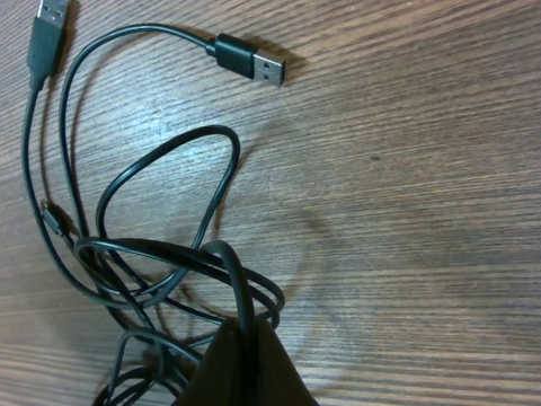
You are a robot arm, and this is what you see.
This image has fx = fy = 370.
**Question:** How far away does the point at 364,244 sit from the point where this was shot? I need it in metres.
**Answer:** 0.151

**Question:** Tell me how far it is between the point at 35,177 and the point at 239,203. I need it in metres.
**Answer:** 0.142

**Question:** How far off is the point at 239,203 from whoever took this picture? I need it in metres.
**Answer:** 0.168

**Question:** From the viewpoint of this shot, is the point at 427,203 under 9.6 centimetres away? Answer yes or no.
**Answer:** no

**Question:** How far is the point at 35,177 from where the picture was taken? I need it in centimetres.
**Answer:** 21.8

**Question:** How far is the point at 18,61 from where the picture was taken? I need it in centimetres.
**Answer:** 20.3

